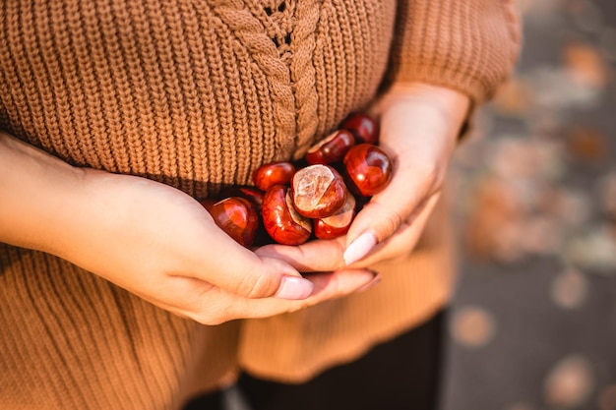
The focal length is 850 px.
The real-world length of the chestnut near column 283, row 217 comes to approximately 34 millimeters.
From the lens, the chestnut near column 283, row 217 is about 458 millimeters away.
